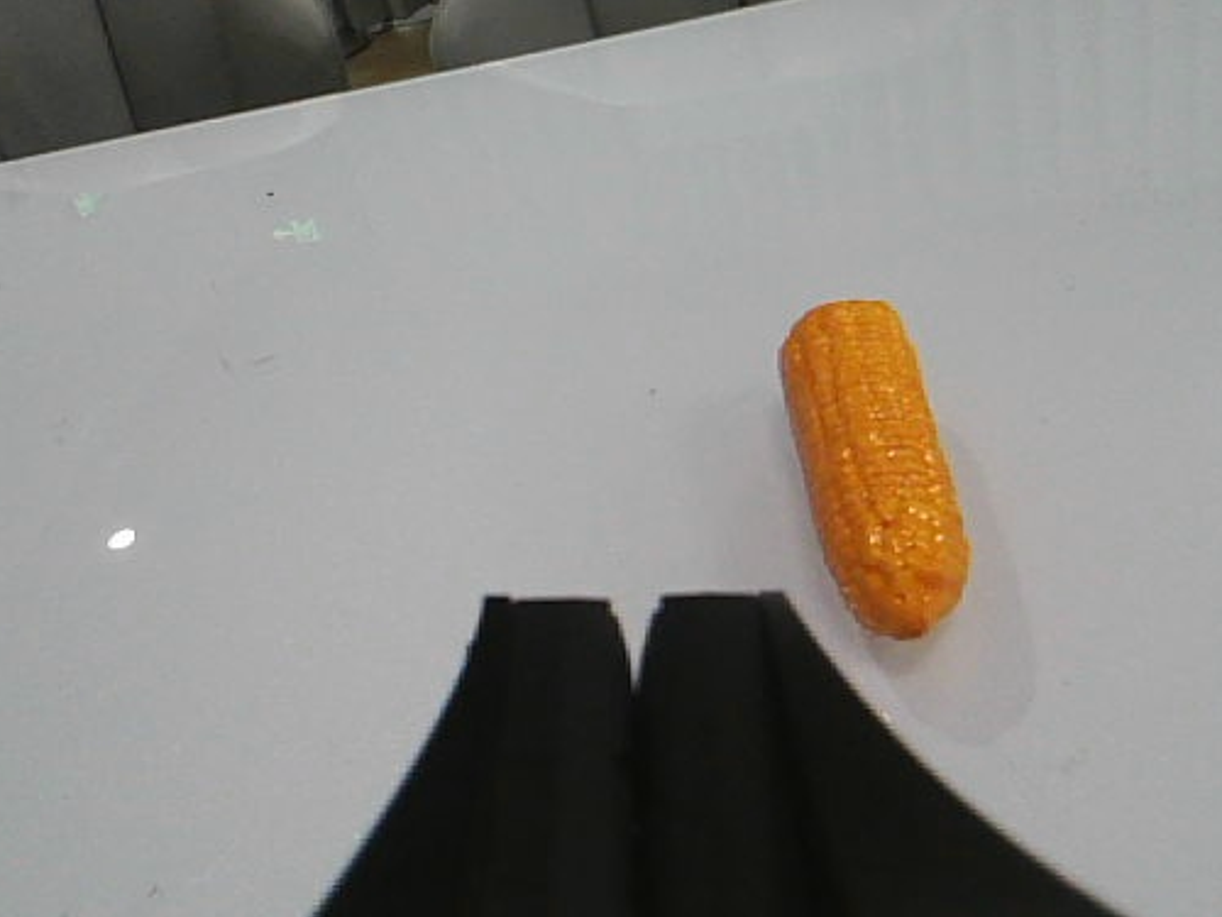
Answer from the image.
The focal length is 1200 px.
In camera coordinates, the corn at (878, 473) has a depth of 12.8 inches.
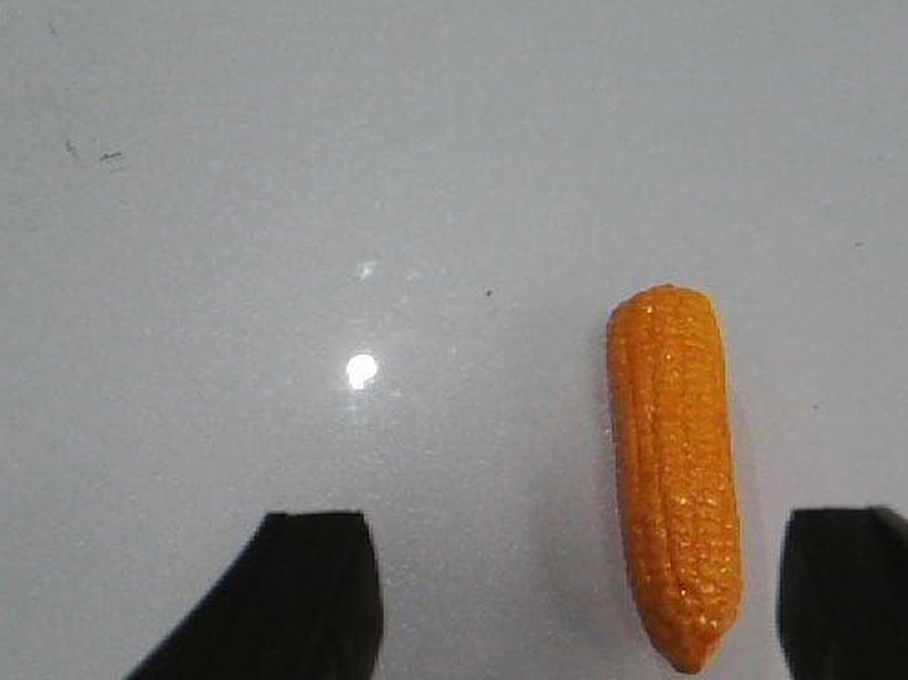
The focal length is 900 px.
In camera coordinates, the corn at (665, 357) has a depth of 12.5 inches.
